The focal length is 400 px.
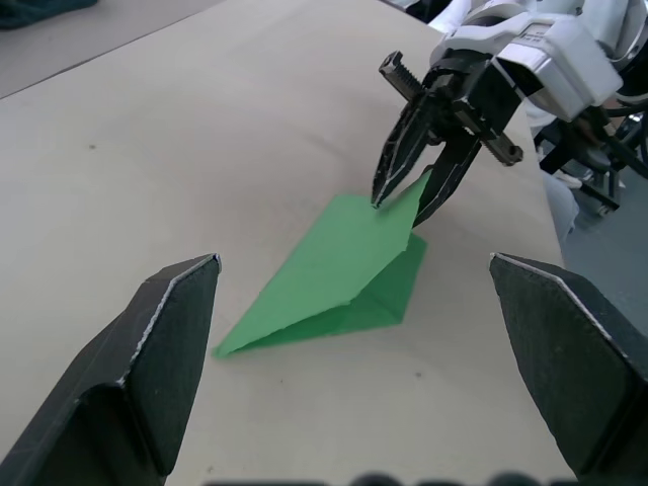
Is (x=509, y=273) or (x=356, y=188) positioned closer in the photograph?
(x=509, y=273)

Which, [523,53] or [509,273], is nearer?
[509,273]

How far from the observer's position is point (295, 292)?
0.205 meters

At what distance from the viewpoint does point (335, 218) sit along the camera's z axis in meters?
0.253

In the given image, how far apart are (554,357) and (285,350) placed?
0.137 metres

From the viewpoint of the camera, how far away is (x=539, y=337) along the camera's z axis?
8.0cm

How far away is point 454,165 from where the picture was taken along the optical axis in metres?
0.238

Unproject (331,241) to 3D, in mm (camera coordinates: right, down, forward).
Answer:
(4, 0, 236)

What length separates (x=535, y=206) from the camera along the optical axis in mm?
365

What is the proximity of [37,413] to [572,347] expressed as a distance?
8.5cm

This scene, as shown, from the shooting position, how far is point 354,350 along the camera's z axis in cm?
20.5

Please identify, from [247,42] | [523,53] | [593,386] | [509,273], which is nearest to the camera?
[593,386]

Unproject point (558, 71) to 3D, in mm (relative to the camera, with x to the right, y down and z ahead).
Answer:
(106, -77, 179)

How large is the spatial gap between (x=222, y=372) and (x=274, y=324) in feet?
0.102

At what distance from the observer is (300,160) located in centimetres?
28.7

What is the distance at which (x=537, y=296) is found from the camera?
0.265ft

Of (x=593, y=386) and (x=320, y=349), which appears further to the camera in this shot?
(x=320, y=349)

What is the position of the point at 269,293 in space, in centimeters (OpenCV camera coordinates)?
(-2.8, 2.6, 20.3)

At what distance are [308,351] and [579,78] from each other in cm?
17.9

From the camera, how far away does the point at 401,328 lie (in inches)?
8.77

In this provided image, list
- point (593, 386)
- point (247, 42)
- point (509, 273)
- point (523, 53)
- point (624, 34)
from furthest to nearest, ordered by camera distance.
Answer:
point (247, 42), point (624, 34), point (523, 53), point (509, 273), point (593, 386)

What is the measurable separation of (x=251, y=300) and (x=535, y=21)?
0.192 m

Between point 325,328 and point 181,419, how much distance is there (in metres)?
0.131
